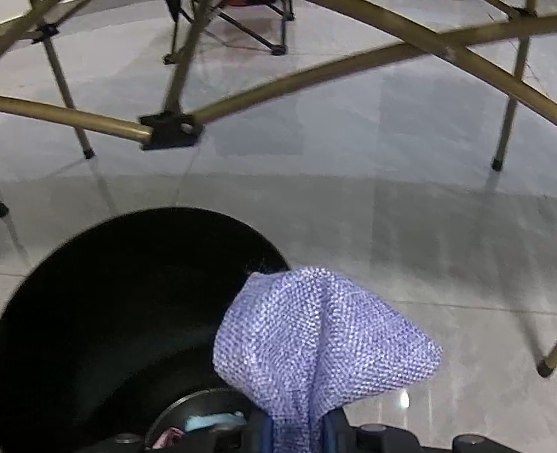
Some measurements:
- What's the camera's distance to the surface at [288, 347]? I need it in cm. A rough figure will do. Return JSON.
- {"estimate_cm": 14}
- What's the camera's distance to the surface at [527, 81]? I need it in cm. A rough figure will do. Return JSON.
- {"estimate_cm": 108}
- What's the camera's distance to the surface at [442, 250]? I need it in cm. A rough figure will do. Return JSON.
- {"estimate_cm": 65}
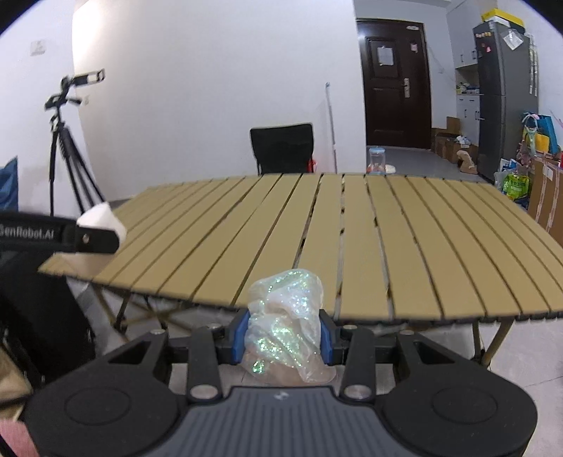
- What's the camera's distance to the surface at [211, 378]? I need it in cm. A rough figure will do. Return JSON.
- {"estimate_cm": 6}
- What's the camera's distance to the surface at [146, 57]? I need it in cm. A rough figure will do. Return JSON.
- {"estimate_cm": 160}
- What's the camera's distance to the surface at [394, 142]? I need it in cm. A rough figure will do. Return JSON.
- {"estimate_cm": 363}
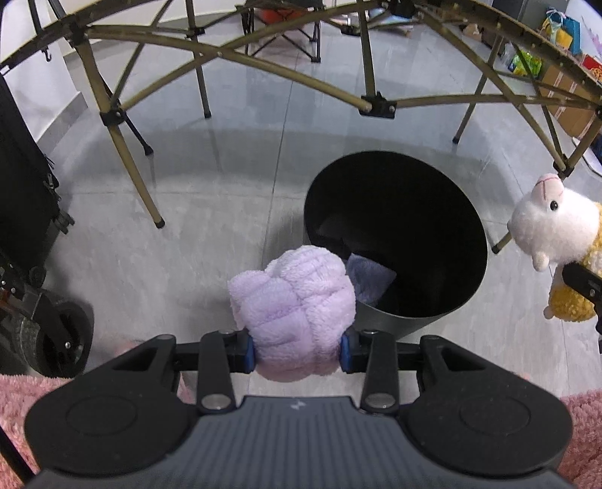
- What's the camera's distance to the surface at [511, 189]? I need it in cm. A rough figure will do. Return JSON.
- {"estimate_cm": 73}
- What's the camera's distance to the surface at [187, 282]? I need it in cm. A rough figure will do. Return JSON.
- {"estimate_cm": 54}
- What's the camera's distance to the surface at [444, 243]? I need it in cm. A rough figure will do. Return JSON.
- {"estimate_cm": 37}
